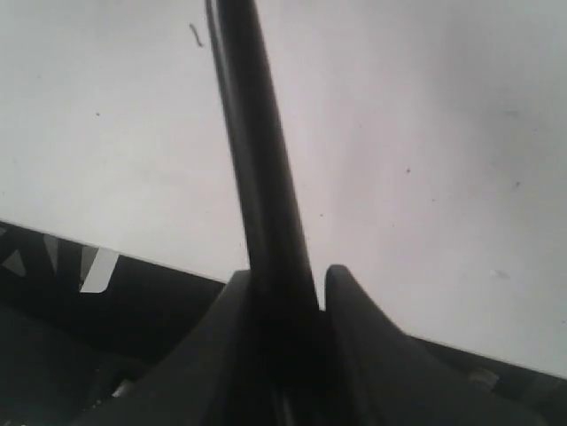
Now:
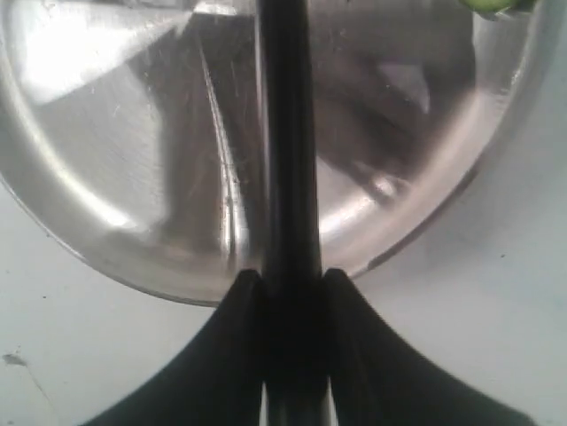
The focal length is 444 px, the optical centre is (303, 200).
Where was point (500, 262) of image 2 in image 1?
out of view
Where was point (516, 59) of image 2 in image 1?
out of view
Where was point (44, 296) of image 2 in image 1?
out of view
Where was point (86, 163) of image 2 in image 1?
out of view
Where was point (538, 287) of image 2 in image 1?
out of view
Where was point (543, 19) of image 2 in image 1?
out of view
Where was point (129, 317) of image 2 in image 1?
out of view
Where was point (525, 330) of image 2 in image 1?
out of view
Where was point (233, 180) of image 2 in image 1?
out of view
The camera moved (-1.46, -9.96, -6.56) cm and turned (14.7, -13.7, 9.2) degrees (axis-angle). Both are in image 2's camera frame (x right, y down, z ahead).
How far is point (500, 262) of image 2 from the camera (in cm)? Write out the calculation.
In image 1: out of view, so can't triangulate
Depth by eye ≈ 18.3 cm
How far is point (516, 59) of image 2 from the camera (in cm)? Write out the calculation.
In image 1: out of view, so can't triangulate
Depth by eye ≈ 16.2 cm
